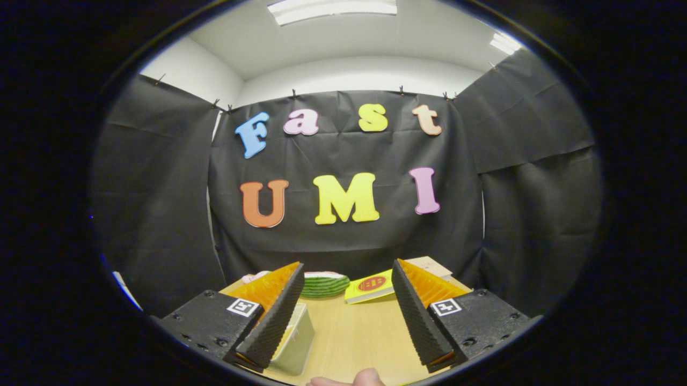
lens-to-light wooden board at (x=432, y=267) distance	66 cm
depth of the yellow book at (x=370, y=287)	63 cm
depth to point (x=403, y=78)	110 cm
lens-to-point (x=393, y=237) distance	91 cm
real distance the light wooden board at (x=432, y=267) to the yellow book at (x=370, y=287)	30 cm
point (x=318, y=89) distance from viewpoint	110 cm
